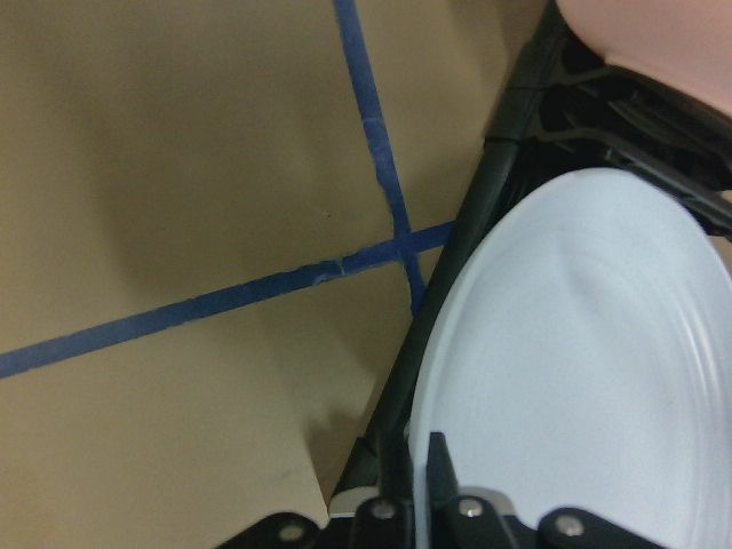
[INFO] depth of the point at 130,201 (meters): 0.220
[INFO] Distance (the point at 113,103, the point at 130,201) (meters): 0.039
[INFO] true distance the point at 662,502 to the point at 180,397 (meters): 0.215
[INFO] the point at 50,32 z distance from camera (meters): 0.204
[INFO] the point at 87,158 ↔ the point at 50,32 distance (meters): 0.049
